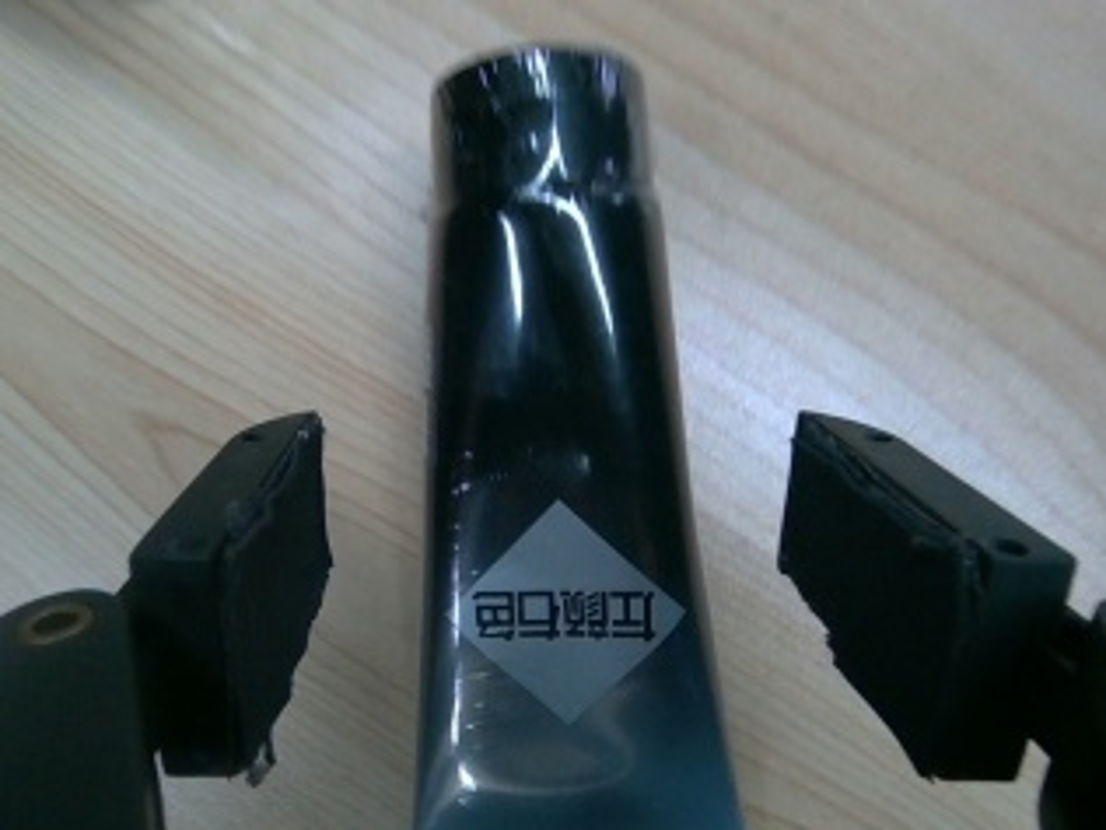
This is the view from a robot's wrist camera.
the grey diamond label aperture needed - 2.6cm
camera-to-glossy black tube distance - 11.8cm
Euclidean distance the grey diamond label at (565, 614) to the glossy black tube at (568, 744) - 2.0cm
